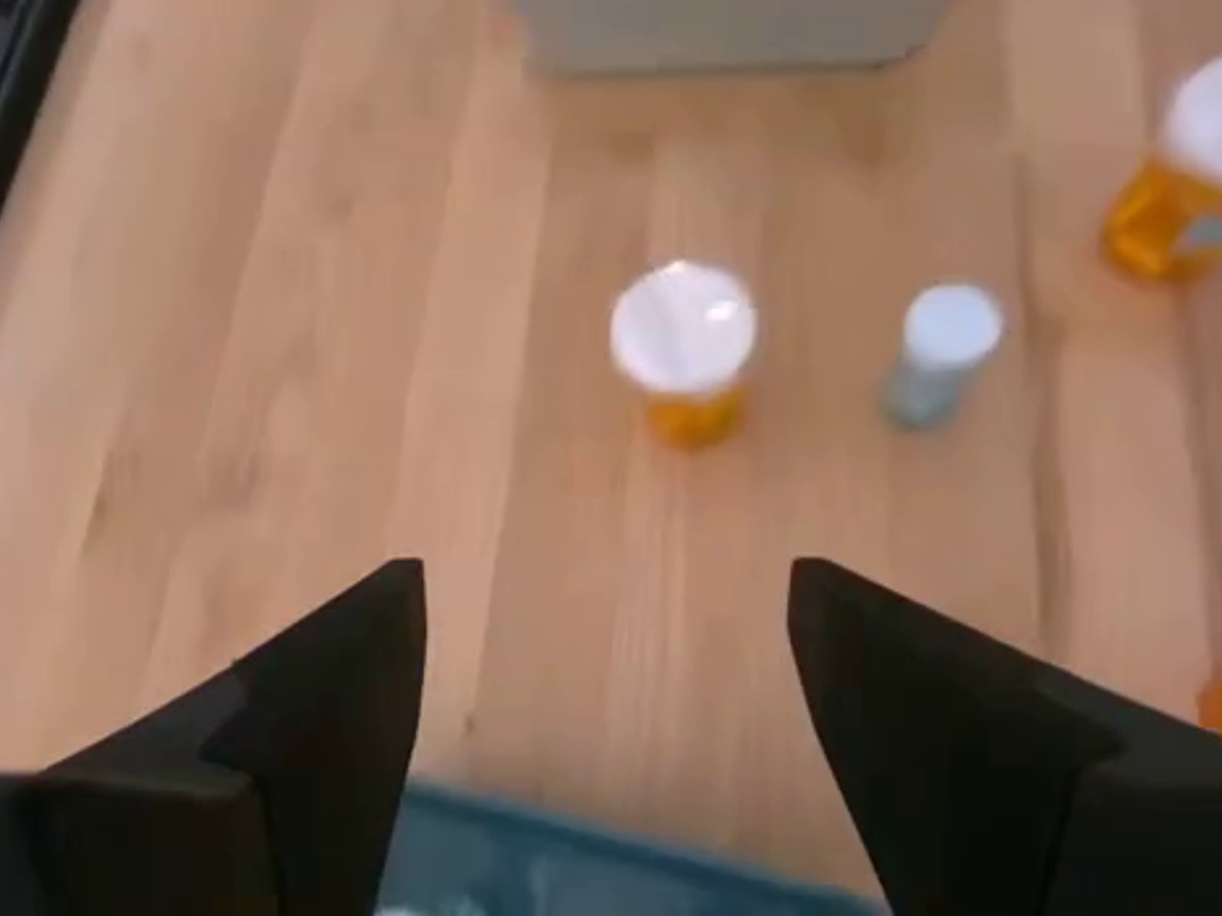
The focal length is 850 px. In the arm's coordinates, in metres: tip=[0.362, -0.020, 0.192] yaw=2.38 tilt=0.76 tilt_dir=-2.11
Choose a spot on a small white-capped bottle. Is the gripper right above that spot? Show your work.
Small white-capped bottle: at (956, 325)
Going straight down, the gripper lands at: (684, 724)
Offset right in the image ≈ 0.090 m
Offset up in the image ≈ 0.106 m
Image right, in the arm's axes = (cos(yaw), sin(yaw)) = (cos(2.38), sin(2.38)) = (-0.724, 0.690)
Image up, in the arm's axes = (-sin(yaw), cos(yaw)) = (-0.690, -0.724)
Move = offset right × image right + offset up × image up = 0.090 × (-0.724, 0.690) + 0.106 × (-0.690, -0.724) = (-0.138, -0.015) m
New position = tip + move = (0.362, -0.020) + (-0.138, -0.015) = (0.224, -0.035) m
Distance to move = √((-0.138)² + (-0.015)²) = 0.139 m
Lined up (within 0.02 m)? 0.139 ≥ 0.02, so no
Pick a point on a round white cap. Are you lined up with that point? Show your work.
Round white cap: at (681, 317)
Going straight down, the gripper lands at: (684, 724)
Offset right in the image ≈ 0.010 m
Offset up in the image ≈ 0.116 m
Image right, in the arm's axes = (cos(yaw), sin(yaw)) = (cos(2.38), sin(2.38)) = (-0.724, 0.690)
Image up, in the arm's axes = (-sin(yaw), cos(yaw)) = (-0.690, -0.724)
Move = offset right × image right + offset up × image up = 0.010 × (-0.724, 0.690) + 0.116 × (-0.690, -0.724) = (-0.087, -0.077) m
New position = tip + move = (0.362, -0.020) + (-0.087, -0.077) = (0.275, -0.097) m
Distance to move = √((-0.087)² + (-0.077)²) = 0.116 m
Lined up (within 0.02 m)? 0.116 ≥ 0.02, so no
